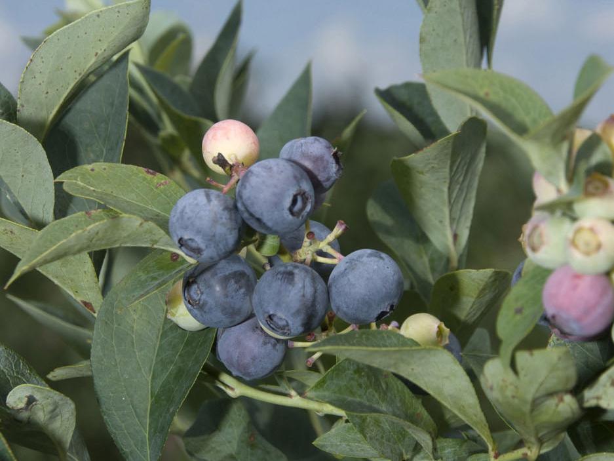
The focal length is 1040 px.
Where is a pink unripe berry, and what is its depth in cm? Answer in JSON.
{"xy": [230, 144], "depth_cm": 23.3}
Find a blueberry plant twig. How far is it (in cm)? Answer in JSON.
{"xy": [268, 397], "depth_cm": 23.5}
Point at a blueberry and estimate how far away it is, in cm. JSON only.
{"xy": [274, 197], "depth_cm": 20.4}
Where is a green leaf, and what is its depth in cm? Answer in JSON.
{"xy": [414, 369], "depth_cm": 20.1}
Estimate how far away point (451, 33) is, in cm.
25.0
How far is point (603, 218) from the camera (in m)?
0.18
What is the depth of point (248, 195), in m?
0.21
